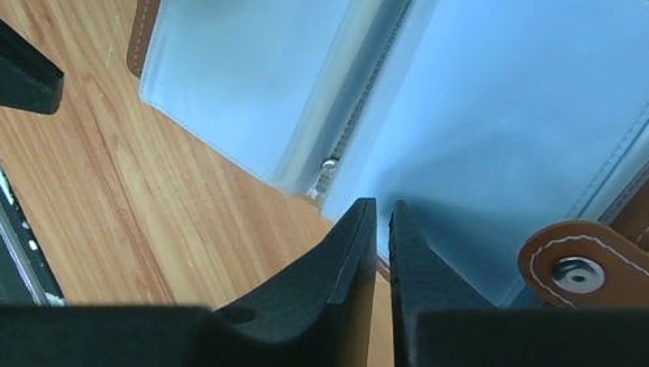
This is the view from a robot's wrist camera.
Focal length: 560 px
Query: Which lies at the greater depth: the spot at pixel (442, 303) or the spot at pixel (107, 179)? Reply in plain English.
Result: Between the spot at pixel (107, 179) and the spot at pixel (442, 303), the one that lies farther from the camera is the spot at pixel (107, 179).
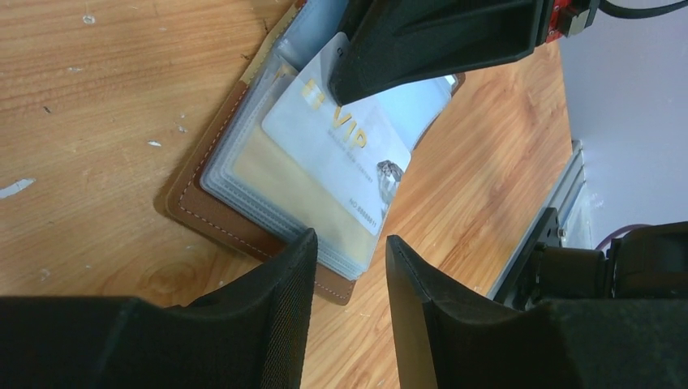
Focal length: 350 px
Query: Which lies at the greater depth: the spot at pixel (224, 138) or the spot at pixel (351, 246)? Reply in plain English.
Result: Between the spot at pixel (351, 246) and the spot at pixel (224, 138), the one that lies farther from the camera is the spot at pixel (351, 246).
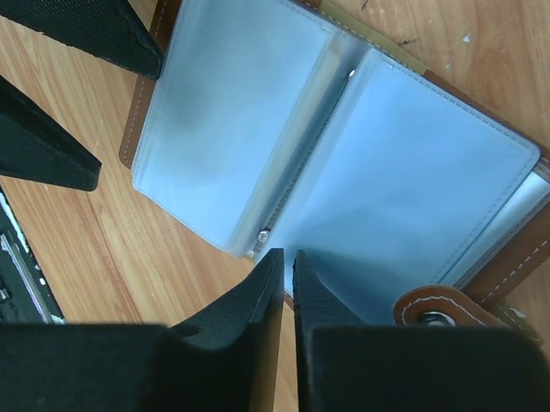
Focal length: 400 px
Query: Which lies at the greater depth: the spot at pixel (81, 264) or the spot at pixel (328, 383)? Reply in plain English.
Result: Between the spot at pixel (328, 383) and the spot at pixel (81, 264), the one that lies farther from the camera is the spot at pixel (81, 264).
